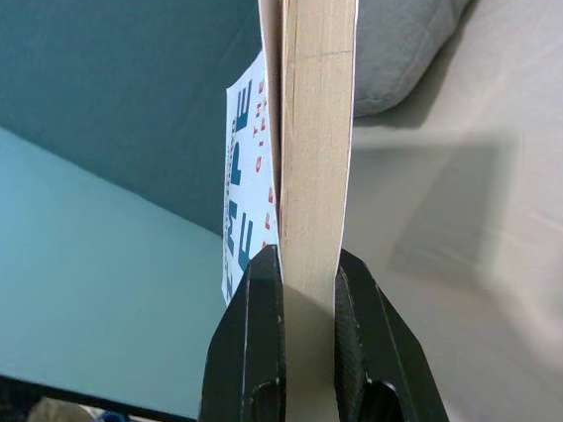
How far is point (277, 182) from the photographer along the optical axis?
0.084 meters

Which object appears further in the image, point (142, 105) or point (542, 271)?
point (142, 105)

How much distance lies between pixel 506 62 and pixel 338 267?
251mm

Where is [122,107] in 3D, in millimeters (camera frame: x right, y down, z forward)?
(-217, -141, 538)

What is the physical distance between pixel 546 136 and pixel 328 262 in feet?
0.638

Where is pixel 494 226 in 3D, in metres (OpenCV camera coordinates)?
(0.111, 0.008, 0.214)

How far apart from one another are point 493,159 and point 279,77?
197 millimetres

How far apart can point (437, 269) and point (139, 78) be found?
0.468 meters

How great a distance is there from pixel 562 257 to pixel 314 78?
159 millimetres

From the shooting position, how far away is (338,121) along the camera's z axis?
83 millimetres

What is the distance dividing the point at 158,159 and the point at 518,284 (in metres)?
0.496

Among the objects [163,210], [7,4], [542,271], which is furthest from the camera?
[163,210]

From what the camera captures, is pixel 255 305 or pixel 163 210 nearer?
pixel 255 305

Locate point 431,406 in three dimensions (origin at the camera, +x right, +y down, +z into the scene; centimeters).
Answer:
(2.3, 3.1, 6.4)

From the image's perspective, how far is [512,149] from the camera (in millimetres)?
231

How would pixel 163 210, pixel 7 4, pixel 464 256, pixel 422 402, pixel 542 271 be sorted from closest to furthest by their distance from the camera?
pixel 422 402 < pixel 542 271 < pixel 464 256 < pixel 7 4 < pixel 163 210

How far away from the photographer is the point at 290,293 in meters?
0.083

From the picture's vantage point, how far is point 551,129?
0.217m

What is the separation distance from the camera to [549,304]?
0.173m

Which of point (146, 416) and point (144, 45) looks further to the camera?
point (146, 416)

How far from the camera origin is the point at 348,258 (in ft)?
0.299

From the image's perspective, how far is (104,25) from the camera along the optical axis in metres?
0.504

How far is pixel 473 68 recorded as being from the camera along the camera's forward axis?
0.288 metres
